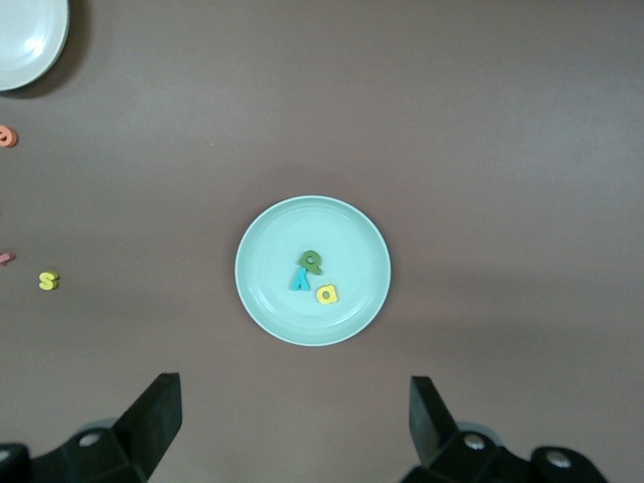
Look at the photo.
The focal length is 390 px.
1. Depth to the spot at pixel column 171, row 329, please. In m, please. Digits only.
0.543
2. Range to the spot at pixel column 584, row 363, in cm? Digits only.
53.8
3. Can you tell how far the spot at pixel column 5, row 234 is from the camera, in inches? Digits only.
20.6
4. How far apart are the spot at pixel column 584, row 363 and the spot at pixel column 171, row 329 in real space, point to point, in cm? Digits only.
57.9
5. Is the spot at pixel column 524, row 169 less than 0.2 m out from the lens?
no
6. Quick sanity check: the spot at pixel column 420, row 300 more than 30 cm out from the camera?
yes
